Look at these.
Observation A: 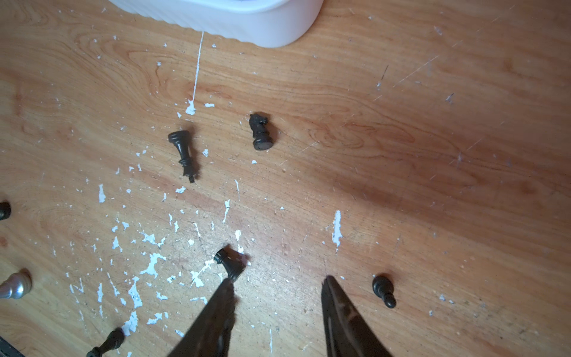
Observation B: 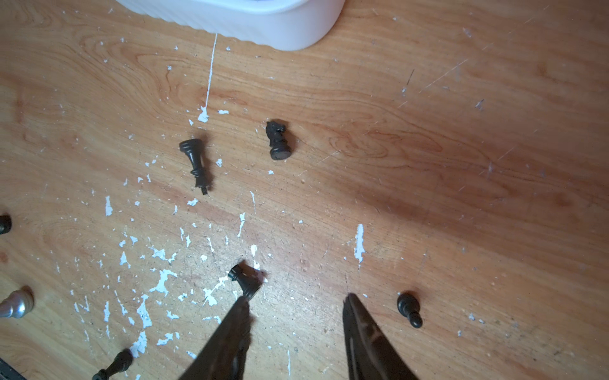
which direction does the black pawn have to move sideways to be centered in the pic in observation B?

left

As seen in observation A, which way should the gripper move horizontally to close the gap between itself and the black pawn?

right

